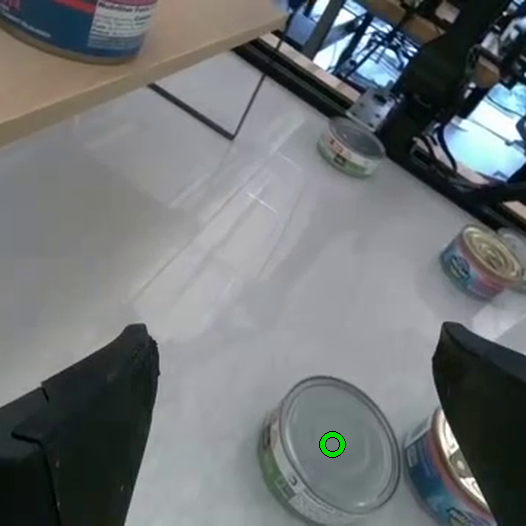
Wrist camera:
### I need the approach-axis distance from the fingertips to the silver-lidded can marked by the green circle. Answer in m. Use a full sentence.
Looking down the gripper's axis, the fingertips are behind the silver-lidded can marked by the green circle by 0.139 m.

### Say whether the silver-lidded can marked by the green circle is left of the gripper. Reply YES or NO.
NO

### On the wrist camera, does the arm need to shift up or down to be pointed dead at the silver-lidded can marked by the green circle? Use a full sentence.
Going by the hand-eye camera, the hand must shift toward the silver-lidded can marked by the green circle down.

